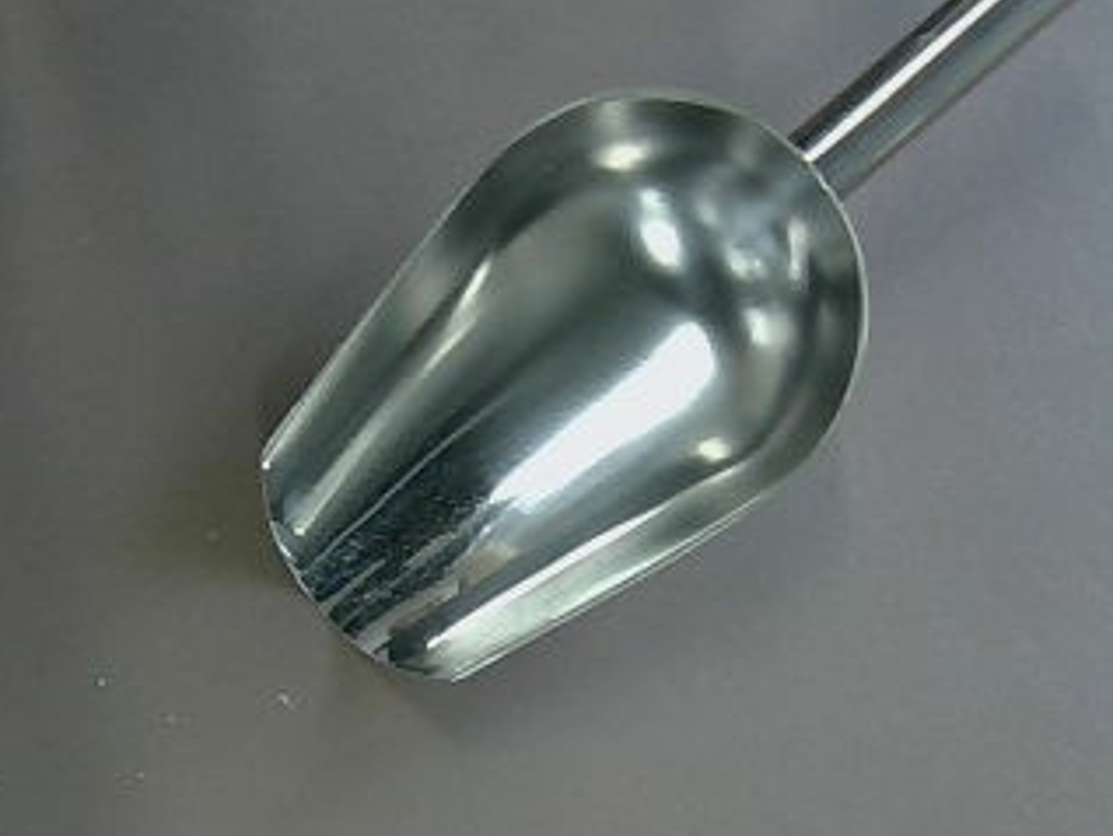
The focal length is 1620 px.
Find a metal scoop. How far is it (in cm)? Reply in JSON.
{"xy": [589, 379], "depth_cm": 36.9}
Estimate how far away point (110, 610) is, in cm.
38.9
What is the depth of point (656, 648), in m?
0.396
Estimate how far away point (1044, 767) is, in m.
0.401
